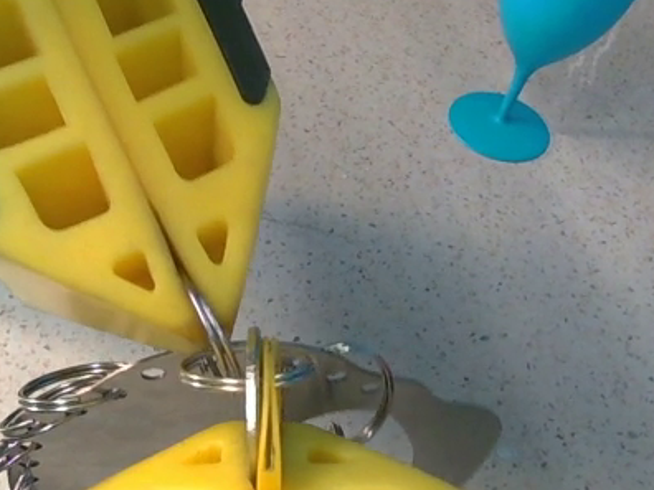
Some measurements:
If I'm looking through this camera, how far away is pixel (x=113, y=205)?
Looks like 8.9 cm.
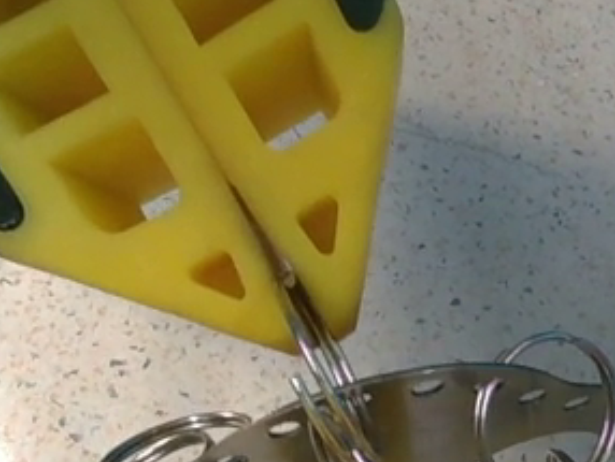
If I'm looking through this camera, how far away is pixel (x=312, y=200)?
Looks like 9.4 cm.
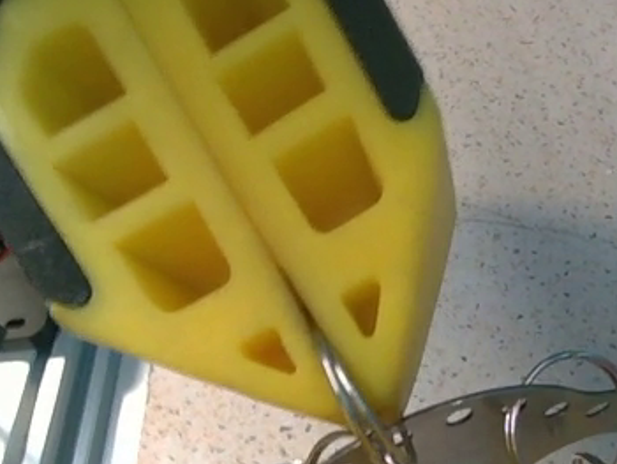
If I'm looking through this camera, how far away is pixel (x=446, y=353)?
Looks like 31.5 cm.
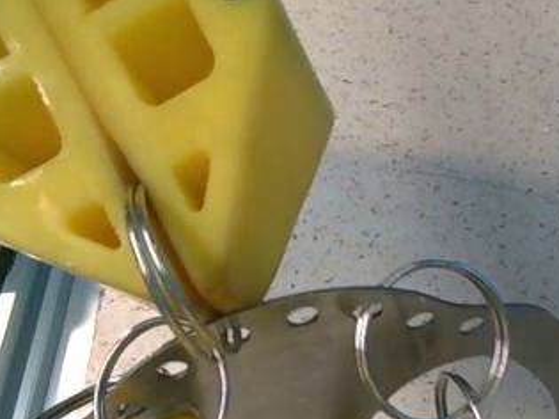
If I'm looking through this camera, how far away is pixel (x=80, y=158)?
Looks like 8.2 cm.
